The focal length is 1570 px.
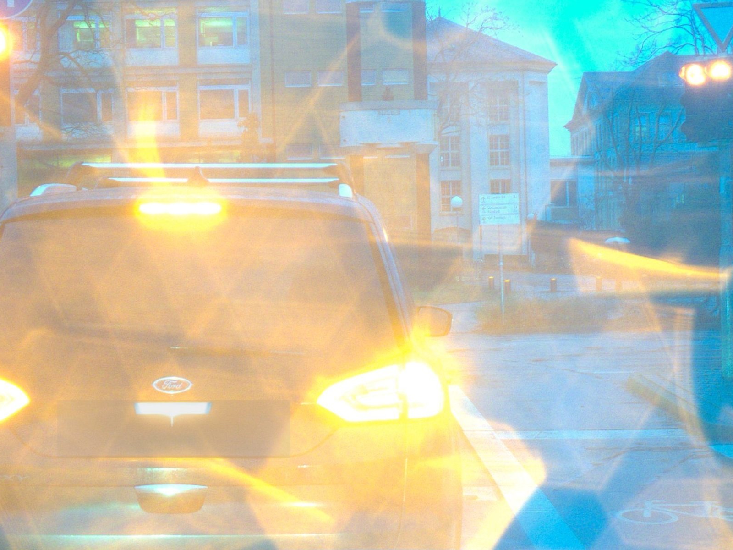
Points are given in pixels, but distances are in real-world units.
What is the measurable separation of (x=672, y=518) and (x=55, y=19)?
20.7 feet

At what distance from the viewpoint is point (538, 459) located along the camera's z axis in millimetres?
12509

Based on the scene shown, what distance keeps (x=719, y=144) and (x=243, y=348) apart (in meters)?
8.49

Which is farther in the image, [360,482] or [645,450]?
[645,450]

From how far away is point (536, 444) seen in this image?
41.7ft

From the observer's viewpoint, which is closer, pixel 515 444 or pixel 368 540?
pixel 368 540

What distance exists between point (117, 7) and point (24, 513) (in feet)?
28.4

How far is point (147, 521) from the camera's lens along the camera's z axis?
4.65 m

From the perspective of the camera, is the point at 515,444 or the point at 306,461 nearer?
the point at 306,461

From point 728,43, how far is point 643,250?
3709mm

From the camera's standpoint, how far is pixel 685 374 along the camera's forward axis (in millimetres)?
12545

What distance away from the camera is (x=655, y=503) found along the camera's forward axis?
40.8ft

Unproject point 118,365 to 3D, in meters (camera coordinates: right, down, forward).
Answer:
(-0.75, 0.27, 4.73)

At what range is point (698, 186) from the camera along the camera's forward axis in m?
12.5

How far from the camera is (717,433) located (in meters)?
12.4

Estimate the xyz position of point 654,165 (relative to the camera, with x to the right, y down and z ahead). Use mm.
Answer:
(2304, -865, 12535)

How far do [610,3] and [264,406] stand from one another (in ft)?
38.2

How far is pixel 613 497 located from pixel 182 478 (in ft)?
27.1

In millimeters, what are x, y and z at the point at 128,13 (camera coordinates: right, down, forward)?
(-1933, -2109, 12746)

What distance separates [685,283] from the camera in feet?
41.3

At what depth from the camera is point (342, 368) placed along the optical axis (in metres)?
4.72
